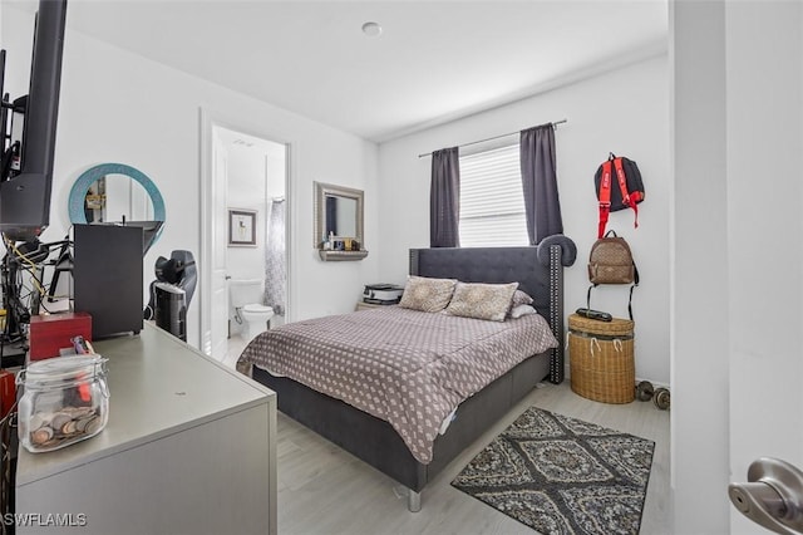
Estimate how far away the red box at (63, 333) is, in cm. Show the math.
Edge pixels: (28, 337), (91, 337)
True size ≈ 19.5 cm
Size in the image = 91 - 28 = 63 px
Focal length ≈ 340 px
Distance = focal length × true size / size in the image = 340 × 19.5 / 63 = 105.2 cm
